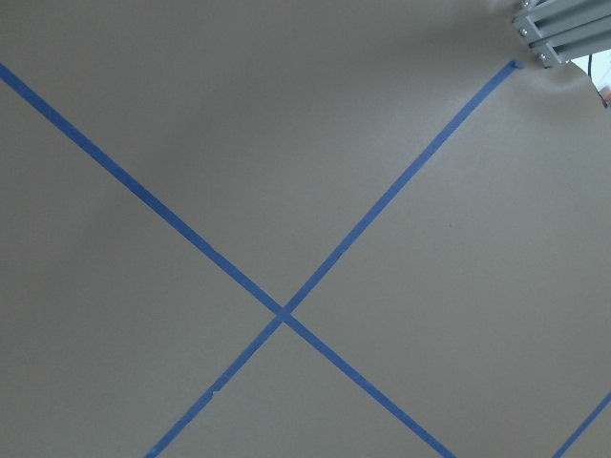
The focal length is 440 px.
Prompt: Could you figure out which of the spot at (79, 100) and the spot at (523, 331) is farther away?
Response: spot at (523, 331)

Prompt: how far is it the spot at (134, 176) to the spot at (349, 347)
[m] Roughly is fine. Leave out the unit.
Response: 0.27

Prompt: Quick sanity check: the spot at (336, 383) more than 0.7 m out from the camera?
Response: no

